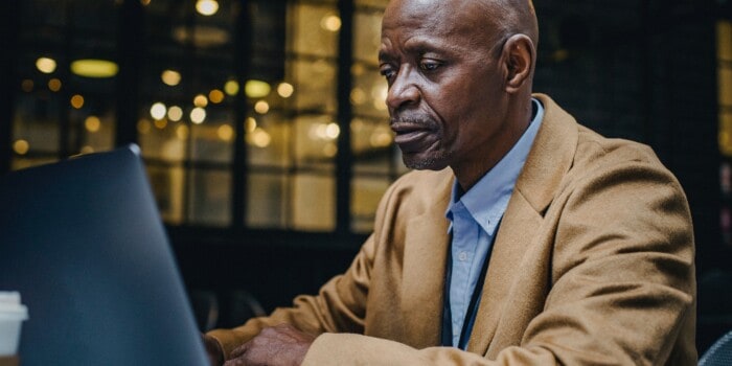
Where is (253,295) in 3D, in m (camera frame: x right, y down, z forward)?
(-0.82, 0.82, 6.04)

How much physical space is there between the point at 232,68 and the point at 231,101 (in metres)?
0.26

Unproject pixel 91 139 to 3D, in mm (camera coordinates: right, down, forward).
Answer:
(-1870, -296, 5660)

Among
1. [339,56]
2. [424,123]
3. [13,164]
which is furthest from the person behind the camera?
[339,56]

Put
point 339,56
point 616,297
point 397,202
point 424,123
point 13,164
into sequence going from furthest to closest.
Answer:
point 339,56
point 13,164
point 397,202
point 424,123
point 616,297

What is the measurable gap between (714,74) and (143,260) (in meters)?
6.96

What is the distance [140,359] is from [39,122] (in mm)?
5129

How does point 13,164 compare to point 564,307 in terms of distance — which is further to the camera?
point 13,164

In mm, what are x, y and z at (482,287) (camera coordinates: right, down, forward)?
(200, 179, 1426)

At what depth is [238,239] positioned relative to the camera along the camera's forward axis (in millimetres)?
5961

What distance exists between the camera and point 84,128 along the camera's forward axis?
5.66 m

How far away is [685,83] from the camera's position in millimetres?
6887

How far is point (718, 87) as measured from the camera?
22.9 ft

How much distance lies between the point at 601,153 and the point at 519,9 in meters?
0.28

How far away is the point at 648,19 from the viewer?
5.34 m

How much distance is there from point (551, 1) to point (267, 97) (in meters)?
2.42

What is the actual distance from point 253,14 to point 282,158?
3.60 feet

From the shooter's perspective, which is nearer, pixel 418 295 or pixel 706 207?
pixel 418 295

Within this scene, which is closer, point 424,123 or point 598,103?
point 424,123

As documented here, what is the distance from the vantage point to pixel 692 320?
1341 millimetres

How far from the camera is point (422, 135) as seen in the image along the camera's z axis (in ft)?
4.55

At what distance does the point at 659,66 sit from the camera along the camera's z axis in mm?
6887

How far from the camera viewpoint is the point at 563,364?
1.03 metres
